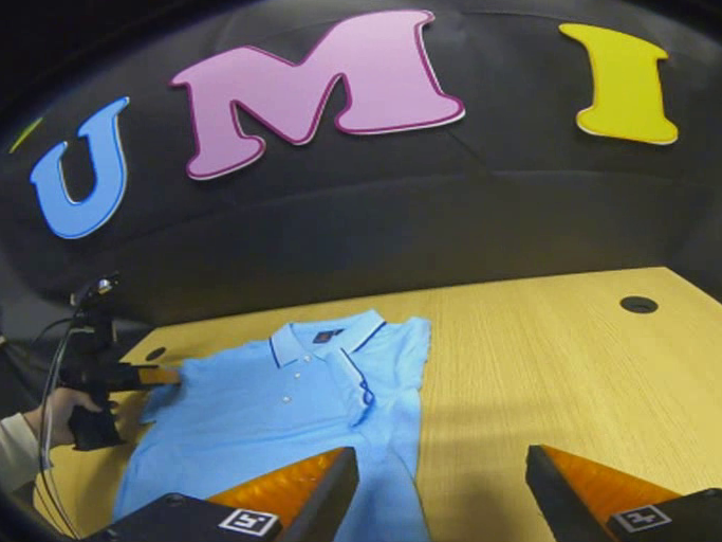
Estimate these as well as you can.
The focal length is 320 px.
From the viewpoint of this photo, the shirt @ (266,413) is 13.3 inches away.
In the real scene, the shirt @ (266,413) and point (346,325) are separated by 8.0 inches, point to point.
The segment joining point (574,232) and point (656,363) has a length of 10.9 inches.
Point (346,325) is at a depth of 19.4 inches.
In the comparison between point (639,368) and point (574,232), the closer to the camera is point (639,368).
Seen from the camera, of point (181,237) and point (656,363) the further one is point (181,237).
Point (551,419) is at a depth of 8.6 inches.
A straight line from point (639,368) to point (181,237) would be 28.9 inches long.
